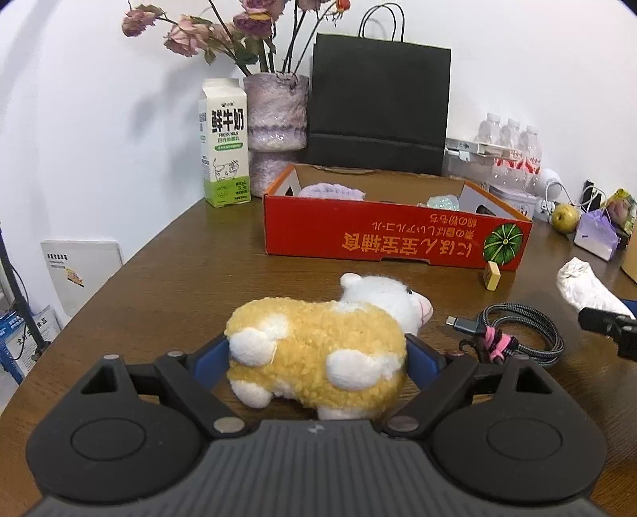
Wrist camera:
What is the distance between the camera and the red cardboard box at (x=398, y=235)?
Its depth is about 12.4 inches.

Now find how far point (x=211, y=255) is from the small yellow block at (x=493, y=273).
Straight line: 12.6 inches.

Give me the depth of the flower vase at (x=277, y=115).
The depth is 18.4 inches.

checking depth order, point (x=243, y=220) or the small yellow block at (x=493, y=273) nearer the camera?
Should be the small yellow block at (x=493, y=273).

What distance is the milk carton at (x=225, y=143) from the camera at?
Around 18.1 inches.

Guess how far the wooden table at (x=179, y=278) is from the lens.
I'd say 11.4 inches.

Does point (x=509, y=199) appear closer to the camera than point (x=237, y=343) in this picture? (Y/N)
N.

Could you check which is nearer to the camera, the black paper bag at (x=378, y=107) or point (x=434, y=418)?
Point (x=434, y=418) is closer.

